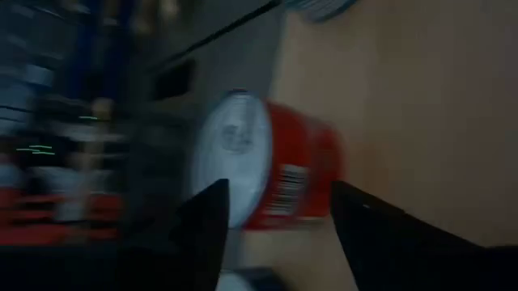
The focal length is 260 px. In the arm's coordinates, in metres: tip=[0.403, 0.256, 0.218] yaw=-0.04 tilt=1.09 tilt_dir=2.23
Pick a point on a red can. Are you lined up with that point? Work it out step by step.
Red can: pixel (276, 166)
Spot straight below the gripper: (366, 208)
Gap right in the image: about -0.009 m
Gap up in the image: about 0.016 m
Image right, in the arm's axes = (cos(yaw), sin(yaw)) = (cos(-0.04), sin(-0.04)) = (0.999, -0.040)
Image up, in the arm's axes = (-sin(yaw), cos(yaw)) = (0.040, 0.999)
Move = gap right * image right + gap up * image up = -0.009 * (0.999, -0.040) + 0.016 * (0.040, 0.999) = (-0.008, 0.016) m
New position = tip + move = (0.403, 0.256) + (-0.008, 0.016) = (0.395, 0.272) m
Length of the move = sqrt((-0.008)^2 + 0.016^2) = 0.018 m
Lined up (within 0.02 m)? 0.018 < 0.02, so yes
